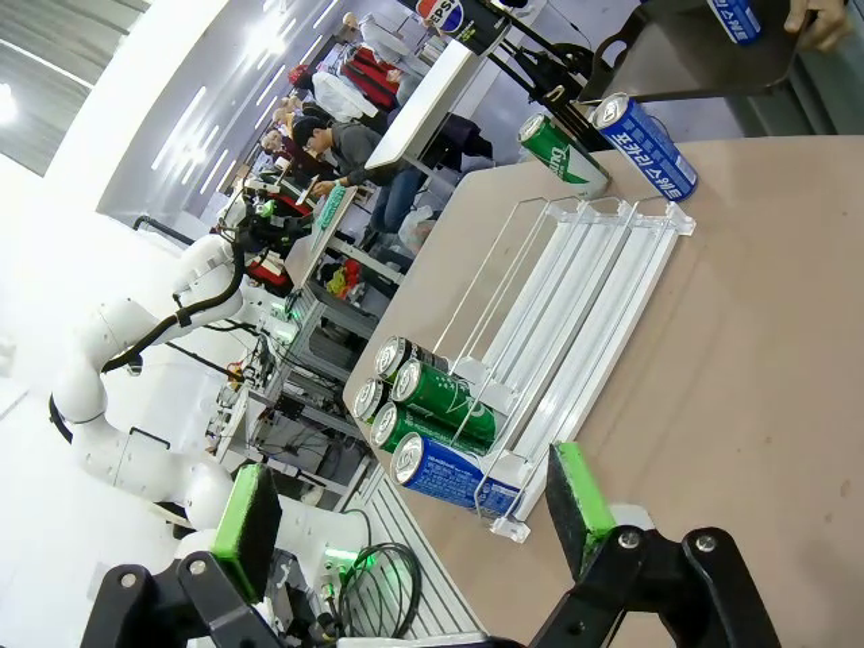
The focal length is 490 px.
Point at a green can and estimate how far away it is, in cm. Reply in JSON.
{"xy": [429, 392], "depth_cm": 50.6}
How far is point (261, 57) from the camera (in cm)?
403.6
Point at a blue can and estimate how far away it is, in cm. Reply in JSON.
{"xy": [618, 118], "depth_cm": 42.7}
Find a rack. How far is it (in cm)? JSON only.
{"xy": [542, 370], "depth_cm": 55.7}
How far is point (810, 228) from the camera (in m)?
0.33
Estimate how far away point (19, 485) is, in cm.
232.8
